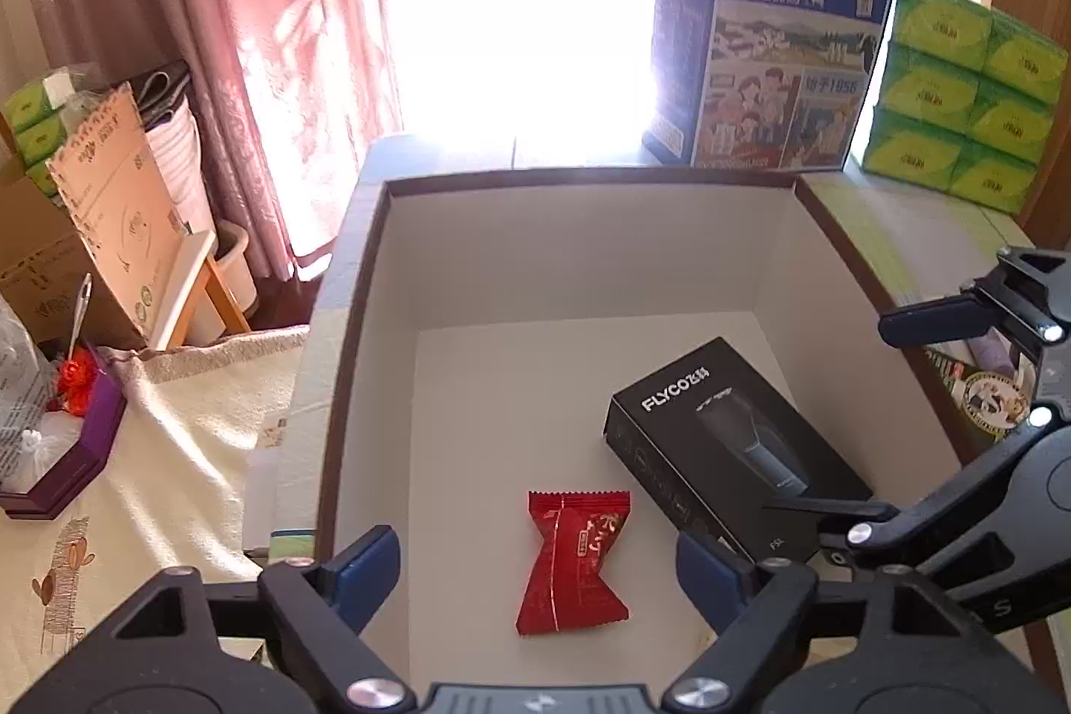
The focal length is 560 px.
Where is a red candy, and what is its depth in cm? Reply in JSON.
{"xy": [573, 562], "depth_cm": 24.2}
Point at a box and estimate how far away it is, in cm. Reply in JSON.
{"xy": [588, 254], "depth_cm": 32.5}
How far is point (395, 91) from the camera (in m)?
1.211
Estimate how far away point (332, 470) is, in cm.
17.6
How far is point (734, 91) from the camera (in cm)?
41.3
